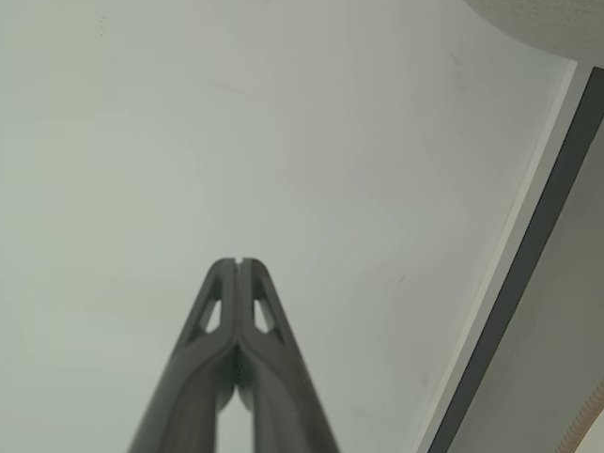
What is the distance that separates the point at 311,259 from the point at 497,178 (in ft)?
0.88

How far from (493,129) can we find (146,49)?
0.43m

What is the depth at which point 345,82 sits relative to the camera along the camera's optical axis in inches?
21.57

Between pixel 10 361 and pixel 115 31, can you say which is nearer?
pixel 115 31

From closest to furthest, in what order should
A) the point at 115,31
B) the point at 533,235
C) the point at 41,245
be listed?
the point at 115,31 → the point at 41,245 → the point at 533,235

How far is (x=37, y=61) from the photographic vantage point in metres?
0.48

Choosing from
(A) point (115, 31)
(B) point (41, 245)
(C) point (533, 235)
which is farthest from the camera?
(C) point (533, 235)

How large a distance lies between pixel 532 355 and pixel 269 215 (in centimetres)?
45.9

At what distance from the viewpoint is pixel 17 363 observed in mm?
638

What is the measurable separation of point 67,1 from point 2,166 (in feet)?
0.69

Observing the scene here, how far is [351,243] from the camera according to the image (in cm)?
64.0

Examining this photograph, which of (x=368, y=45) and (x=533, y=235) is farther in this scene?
(x=533, y=235)

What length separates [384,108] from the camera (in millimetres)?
569

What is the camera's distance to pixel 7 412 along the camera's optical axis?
676 millimetres

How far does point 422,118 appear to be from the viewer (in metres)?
0.58

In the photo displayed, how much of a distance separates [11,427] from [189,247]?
0.46m

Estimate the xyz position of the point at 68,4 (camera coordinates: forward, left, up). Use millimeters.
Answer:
(459, 248, 236)

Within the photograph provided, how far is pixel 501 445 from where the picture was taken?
0.76 m

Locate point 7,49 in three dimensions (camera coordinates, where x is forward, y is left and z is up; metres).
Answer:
(0.465, 0.324, 0.196)

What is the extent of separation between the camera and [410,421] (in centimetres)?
81.2

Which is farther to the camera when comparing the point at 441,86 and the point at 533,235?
the point at 533,235

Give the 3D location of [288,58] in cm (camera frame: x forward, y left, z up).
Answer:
(52.4, 1.7, 18.9)

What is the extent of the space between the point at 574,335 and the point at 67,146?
0.71m
